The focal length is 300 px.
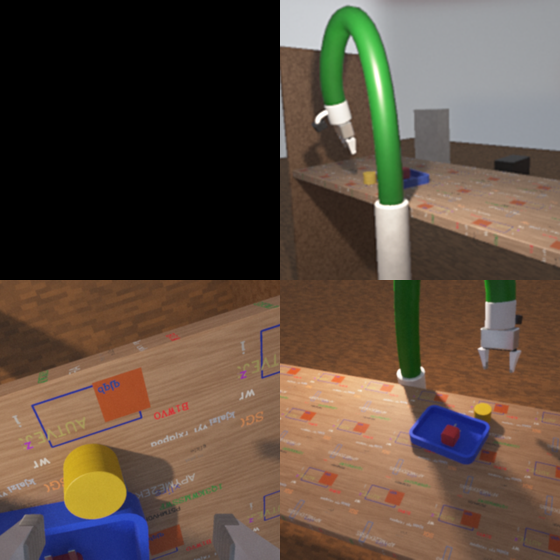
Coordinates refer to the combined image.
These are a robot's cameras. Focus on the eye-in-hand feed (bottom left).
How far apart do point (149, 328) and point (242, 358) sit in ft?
2.061

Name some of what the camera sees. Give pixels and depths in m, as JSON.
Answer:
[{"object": "cylinder", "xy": [93, 482], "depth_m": 0.216}]

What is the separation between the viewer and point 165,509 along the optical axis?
0.301m

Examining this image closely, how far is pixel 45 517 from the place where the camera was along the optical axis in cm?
25.0

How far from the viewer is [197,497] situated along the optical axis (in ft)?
0.995

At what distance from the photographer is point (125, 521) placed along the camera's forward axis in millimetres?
292

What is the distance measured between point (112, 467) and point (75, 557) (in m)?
0.118

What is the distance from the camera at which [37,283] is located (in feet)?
2.334

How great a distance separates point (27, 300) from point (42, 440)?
2.018 feet

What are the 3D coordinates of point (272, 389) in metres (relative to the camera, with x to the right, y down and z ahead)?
(0.112, -0.026, 0.261)

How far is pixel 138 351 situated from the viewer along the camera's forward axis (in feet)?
0.720

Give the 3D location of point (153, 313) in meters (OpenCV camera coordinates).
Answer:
(0.035, -0.289, 0.814)

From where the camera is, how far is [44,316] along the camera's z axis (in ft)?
2.457

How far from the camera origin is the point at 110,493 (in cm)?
22.5
